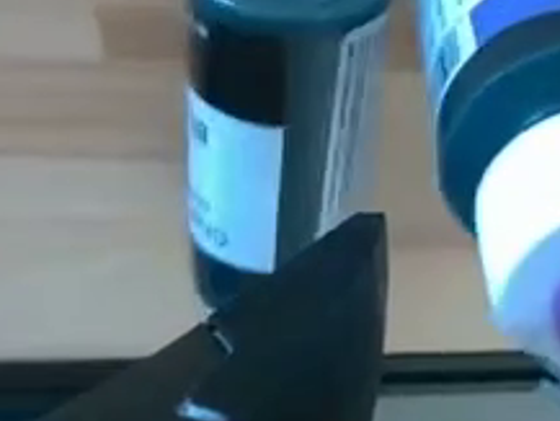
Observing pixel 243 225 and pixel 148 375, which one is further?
pixel 243 225

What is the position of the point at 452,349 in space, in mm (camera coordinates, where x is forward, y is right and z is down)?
(242, 50, 40)

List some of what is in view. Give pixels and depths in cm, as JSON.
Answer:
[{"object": "dark-capped bottle", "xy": [277, 96], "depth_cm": 14.0}]

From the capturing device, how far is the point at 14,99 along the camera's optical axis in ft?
0.620

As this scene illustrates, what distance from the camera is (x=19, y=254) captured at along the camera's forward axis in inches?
8.69

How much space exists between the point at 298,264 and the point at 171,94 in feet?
0.333

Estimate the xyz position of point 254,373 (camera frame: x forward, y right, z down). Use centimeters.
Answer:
(7.0, -0.2, 1.3)

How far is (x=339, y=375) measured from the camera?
0.085m

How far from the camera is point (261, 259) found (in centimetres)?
16.4

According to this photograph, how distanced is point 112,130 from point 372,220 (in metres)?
0.102

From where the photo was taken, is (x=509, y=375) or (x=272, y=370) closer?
(x=272, y=370)

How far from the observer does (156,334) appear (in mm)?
240

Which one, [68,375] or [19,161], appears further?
[68,375]

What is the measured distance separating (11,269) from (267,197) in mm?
94

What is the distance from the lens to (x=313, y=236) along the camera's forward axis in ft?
0.533

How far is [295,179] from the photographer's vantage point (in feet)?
0.499

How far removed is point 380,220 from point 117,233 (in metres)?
0.120

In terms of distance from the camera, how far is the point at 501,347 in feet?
0.792
